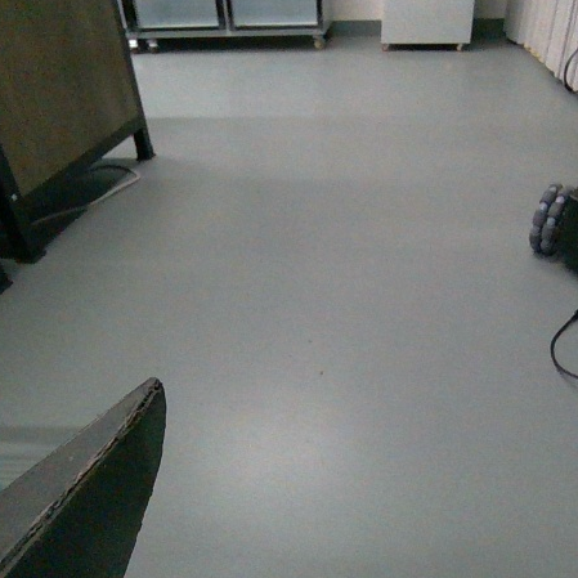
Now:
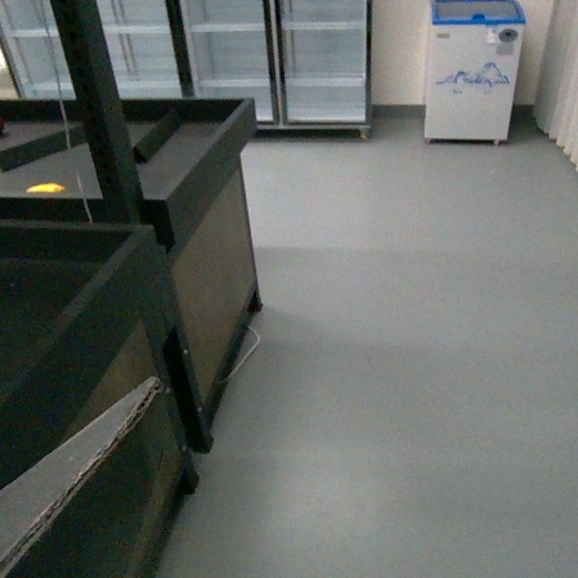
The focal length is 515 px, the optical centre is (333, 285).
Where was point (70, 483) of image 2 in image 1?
on the gripper
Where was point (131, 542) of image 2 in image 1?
on the gripper
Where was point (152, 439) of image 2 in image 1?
on the gripper
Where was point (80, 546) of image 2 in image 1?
on the gripper
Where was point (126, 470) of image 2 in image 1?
on the gripper
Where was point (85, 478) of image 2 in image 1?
on the gripper
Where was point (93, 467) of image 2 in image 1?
on the gripper
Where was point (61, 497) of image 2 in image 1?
on the gripper
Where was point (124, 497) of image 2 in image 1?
on the gripper
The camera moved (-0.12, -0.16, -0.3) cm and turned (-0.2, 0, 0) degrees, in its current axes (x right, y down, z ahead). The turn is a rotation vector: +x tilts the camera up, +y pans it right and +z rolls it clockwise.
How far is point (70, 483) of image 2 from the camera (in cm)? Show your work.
Match in image 1: it moves with the camera, so can't triangulate
Depth by eye ≈ 7.1 cm
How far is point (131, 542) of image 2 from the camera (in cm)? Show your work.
Match in image 1: it moves with the camera, so can't triangulate
Depth by eye ≈ 8.8 cm
